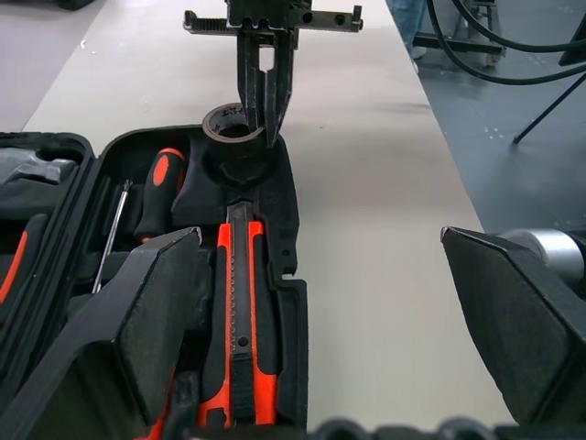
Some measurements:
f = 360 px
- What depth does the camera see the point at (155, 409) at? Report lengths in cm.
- 7.0cm
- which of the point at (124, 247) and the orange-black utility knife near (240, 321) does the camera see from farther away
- The point at (124, 247)
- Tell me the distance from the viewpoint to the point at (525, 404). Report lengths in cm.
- 6.9cm
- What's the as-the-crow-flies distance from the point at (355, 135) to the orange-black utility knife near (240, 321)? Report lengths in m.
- 0.201m
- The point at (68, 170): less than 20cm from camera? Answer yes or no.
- No
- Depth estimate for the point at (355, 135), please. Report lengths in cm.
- 32.0cm
